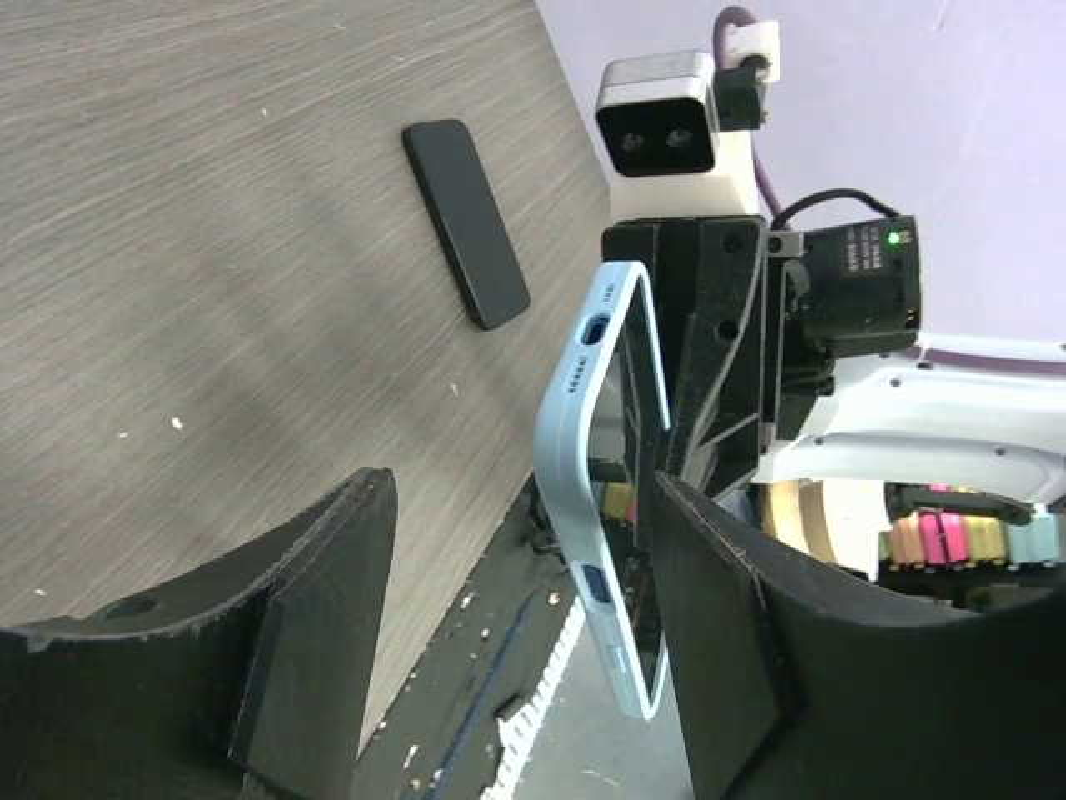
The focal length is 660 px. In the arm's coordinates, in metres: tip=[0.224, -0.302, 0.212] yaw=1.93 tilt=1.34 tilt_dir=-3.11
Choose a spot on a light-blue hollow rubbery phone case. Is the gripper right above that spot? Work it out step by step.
Light-blue hollow rubbery phone case: at (563, 420)
Where the gripper would land: (519, 483)
Offset right in the image: about -0.010 m (as if seen from straight overhead; perspective puts the point's pixel right of the landing spot)
Offset up in the image: about 0.009 m
Image right, in the arm's axes = (cos(yaw), sin(yaw)) = (cos(1.93), sin(1.93)) = (-0.352, 0.936)
Image up, in the arm's axes = (-sin(yaw), cos(yaw)) = (-0.936, -0.352)
Move = offset right * image right + offset up * image up = -0.010 * (-0.352, 0.936) + 0.009 * (-0.936, -0.352) = (-0.005, -0.013) m
Goal = tip + move = (0.224, -0.302) + (-0.005, -0.013) = (0.219, -0.315) m
Length of the move = sqrt((-0.005)^2 + (-0.013)^2) = 0.014 m
Lined up (within 0.02 m)? 0.014 < 0.02, so yes
